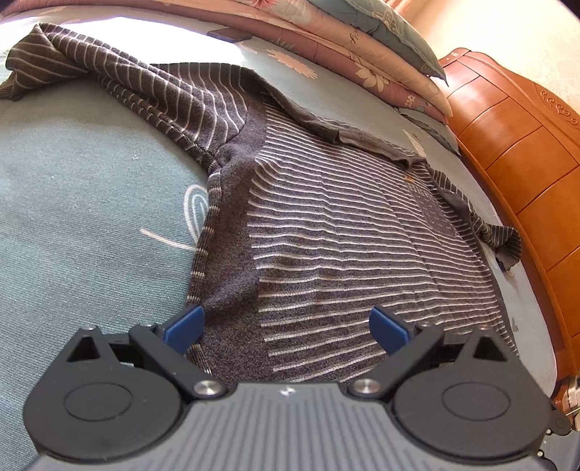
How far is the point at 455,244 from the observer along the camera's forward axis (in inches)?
15.43

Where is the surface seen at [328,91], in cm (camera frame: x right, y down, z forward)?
(9.8, -36.2, 56.2)

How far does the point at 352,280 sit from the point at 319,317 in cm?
5.3

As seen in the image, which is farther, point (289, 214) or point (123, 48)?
point (123, 48)

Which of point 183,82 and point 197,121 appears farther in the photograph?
point 183,82

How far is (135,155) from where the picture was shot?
7.46 inches

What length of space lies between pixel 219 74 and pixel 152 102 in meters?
0.14

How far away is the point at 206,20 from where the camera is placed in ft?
1.86

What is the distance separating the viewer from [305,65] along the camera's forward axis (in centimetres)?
63.8

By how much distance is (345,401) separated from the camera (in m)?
0.05

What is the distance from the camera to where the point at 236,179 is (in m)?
0.20

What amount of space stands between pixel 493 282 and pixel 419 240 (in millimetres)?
219

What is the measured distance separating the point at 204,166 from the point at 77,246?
0.13 meters

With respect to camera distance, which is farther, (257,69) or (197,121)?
(257,69)

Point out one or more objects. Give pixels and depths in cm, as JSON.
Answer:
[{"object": "bed", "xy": [73, 217], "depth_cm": 13.8}]

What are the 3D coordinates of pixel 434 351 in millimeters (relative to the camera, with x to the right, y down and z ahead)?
(50, 36, 77)

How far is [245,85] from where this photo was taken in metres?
0.33

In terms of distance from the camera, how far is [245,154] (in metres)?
0.22
